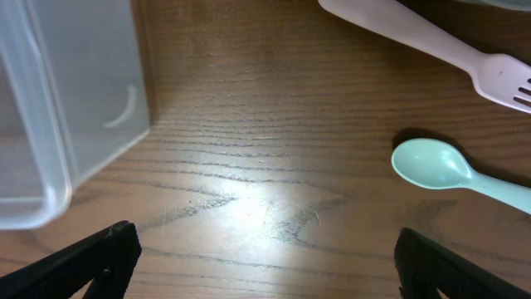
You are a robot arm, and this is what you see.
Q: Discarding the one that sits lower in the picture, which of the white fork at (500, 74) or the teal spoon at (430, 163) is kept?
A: the white fork
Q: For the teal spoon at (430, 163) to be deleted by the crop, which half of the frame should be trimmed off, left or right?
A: right
